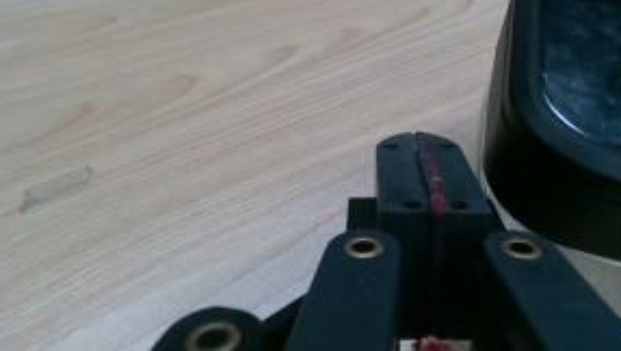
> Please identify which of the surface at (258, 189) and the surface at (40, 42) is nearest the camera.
the surface at (258, 189)
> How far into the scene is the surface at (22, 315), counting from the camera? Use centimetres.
around 14.4 cm
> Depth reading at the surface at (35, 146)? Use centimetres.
around 18.5 cm
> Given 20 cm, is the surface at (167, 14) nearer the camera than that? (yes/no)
no
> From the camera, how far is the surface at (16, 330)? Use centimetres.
around 14.1 cm
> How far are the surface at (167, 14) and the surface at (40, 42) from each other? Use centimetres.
around 5.8 cm
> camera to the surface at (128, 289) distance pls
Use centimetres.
around 14.8 cm
